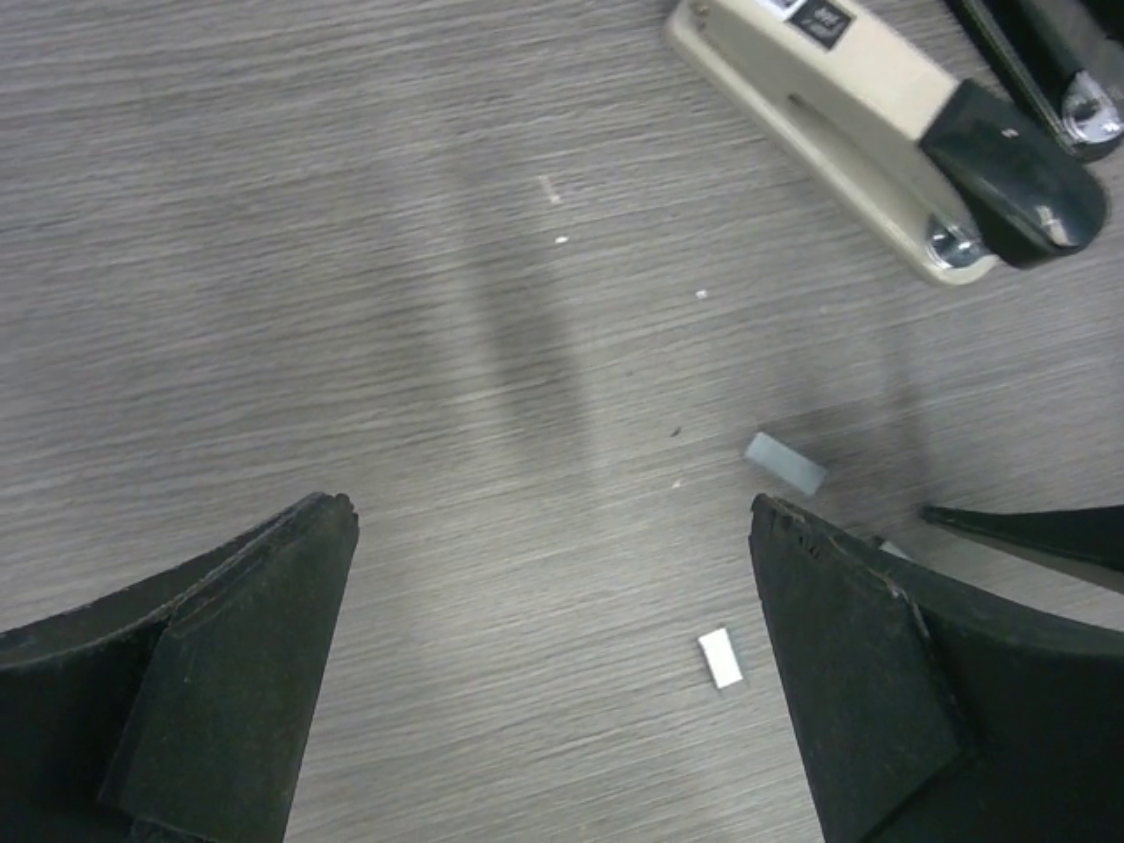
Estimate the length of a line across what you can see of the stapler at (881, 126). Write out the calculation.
Real span ≈ 5.2 cm
Edges: (827, 187), (936, 65)
Span in pixels = √((936 − 827)² + (187 − 65)²) = 164 px
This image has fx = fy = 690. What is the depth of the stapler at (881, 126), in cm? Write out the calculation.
Depth = focal length × real span ÷ span in pixels = 690 × 5.2 ÷ 164 = 21.9 cm
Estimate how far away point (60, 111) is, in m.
0.216
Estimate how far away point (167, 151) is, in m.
0.222
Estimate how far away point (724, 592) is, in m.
0.278
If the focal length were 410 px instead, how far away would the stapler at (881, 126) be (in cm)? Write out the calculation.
Depth = focal length × real span ÷ span in pixels = 410 × 5.2 ÷ 164 = 13.0 cm
